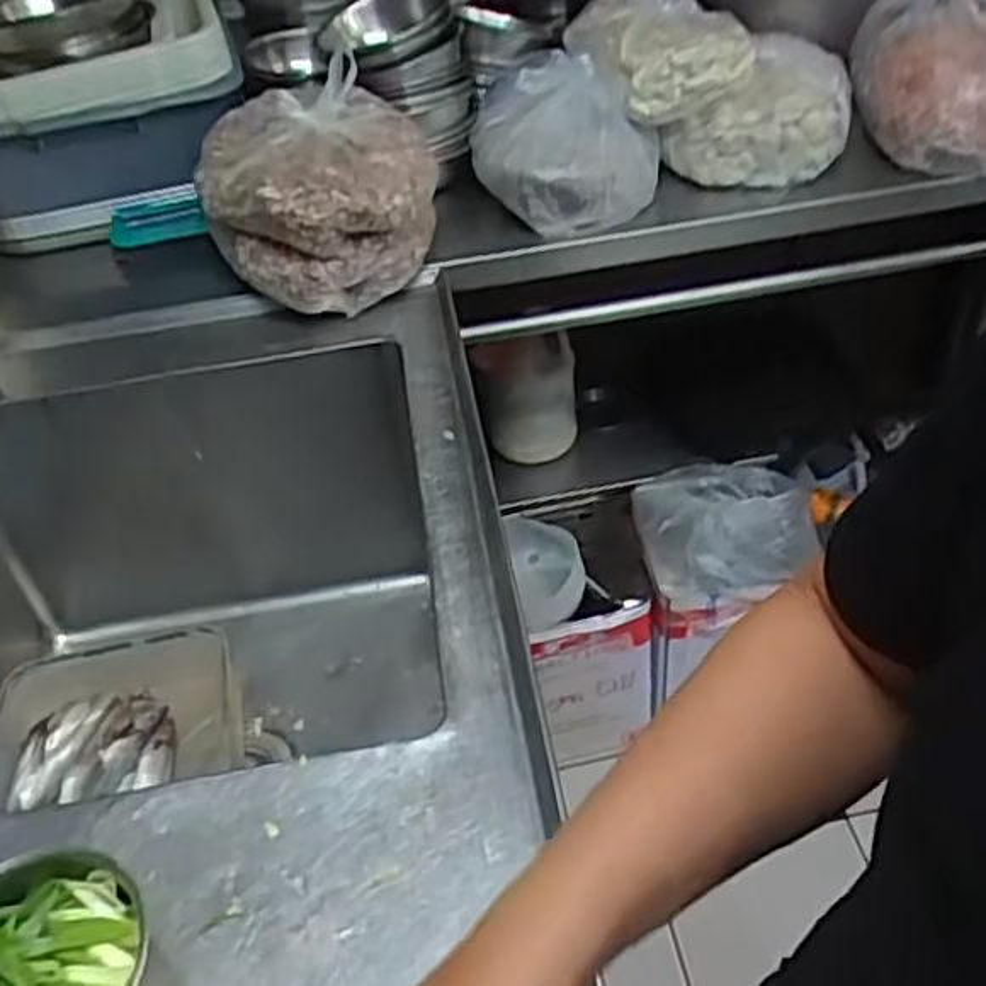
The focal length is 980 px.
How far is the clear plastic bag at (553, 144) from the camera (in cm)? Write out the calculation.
Edges: (499, 78), (627, 222)
Physical span ≈ 22.7 cm
Apparent span = sqrt((627 - 499)^2 + (222 - 78)^2) = 193 px
Depth = focal length * physical span / apparent span = 980 * 22.7 / 193 = 115.3 cm
